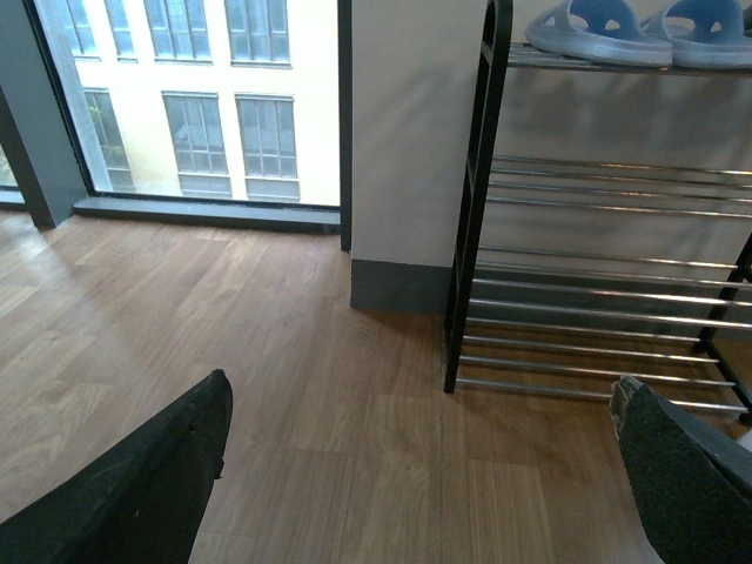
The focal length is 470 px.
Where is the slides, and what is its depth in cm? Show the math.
Position in the image: (611, 46)
Edges: (526, 27), (646, 33)
Apparent size = √((646 − 526)² + (33 − 27)²) = 120 px
Actual size ≈ 12.9 cm
Depth = focal length × actual size ÷ apparent size = 470 × 12.9 ÷ 120 = 50.5 cm
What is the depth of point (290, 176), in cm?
132.8
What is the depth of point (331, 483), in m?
0.633
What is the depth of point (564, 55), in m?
0.530
